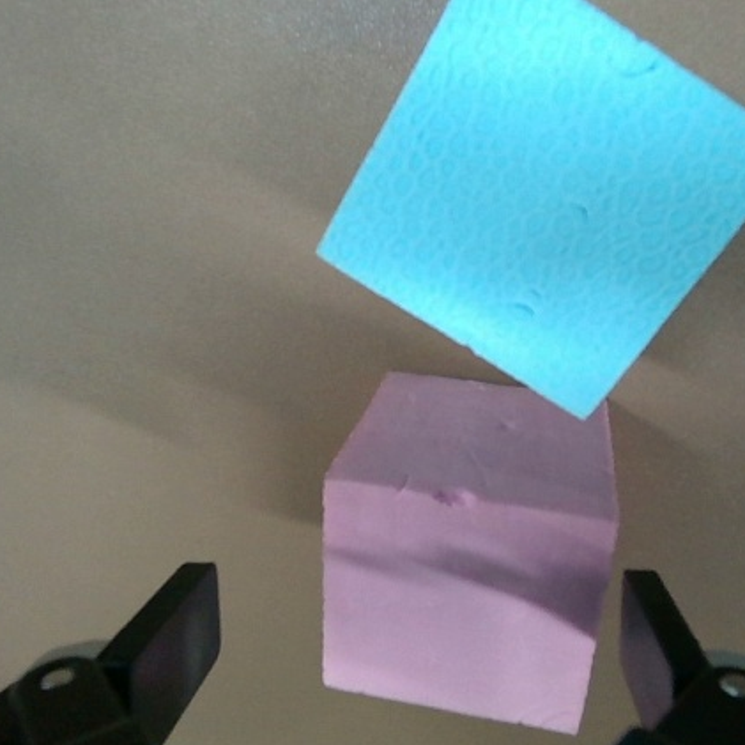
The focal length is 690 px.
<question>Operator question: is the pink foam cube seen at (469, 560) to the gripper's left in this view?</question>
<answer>No.</answer>
